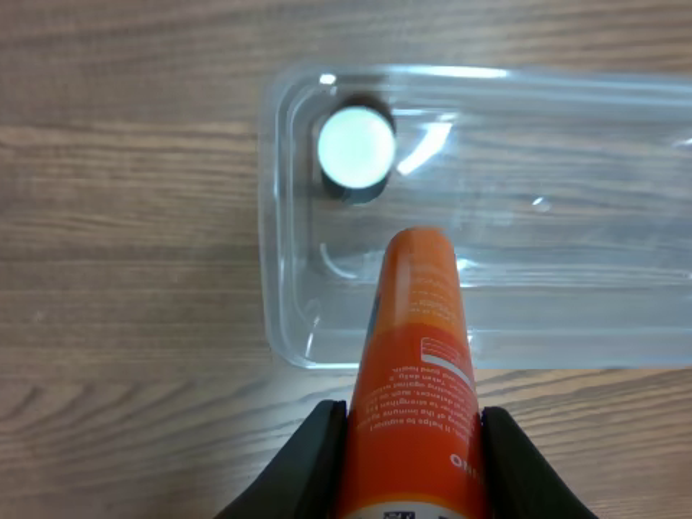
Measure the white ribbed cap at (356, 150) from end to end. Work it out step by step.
Real span ≈ 2.9 cm
Endpoints: (356, 107), (356, 188)
Span in the image = 188 − 107 = 81 px
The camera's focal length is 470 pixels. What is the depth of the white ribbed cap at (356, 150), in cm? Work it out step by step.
Distance = focal length × real span / span in the image = 470 × 2.9 / 81 = 16.8 cm
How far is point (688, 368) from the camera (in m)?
0.352
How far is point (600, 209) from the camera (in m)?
0.312
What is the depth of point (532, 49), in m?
0.283
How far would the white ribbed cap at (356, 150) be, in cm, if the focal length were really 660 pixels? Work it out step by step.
Distance = focal length × real span / span in the image = 660 × 2.9 / 81 = 23.6 cm
